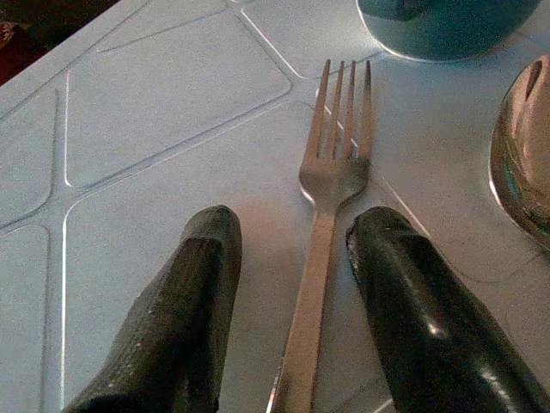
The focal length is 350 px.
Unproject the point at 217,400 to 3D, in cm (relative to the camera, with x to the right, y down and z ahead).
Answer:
(-1.3, 4.4, 7.7)

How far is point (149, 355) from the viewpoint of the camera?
0.06 meters

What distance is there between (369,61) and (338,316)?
0.11 metres

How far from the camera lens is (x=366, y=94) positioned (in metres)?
0.14

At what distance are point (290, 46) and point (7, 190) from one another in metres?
0.14

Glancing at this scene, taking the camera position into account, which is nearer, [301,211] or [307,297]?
[307,297]

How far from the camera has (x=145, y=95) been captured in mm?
162

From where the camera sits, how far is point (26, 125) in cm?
16.2

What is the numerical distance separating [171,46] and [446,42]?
0.436ft

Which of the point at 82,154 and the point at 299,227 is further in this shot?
the point at 82,154

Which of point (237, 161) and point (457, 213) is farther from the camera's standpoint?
point (237, 161)

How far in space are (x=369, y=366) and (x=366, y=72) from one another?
11.6 cm

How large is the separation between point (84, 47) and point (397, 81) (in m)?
0.17

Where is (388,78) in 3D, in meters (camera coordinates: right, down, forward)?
(0.048, -0.052, 0.145)

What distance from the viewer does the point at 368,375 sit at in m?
0.08

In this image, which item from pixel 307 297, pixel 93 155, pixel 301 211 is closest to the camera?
pixel 307 297

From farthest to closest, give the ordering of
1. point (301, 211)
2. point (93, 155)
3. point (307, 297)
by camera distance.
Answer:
point (93, 155) → point (301, 211) → point (307, 297)

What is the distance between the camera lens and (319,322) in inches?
3.45

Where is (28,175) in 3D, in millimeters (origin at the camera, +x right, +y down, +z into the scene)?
(-100, -11, 141)

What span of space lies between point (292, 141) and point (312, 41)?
6.6 cm

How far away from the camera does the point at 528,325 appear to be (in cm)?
8.5

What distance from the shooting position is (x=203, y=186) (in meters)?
0.12

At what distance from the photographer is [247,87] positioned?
0.15 meters
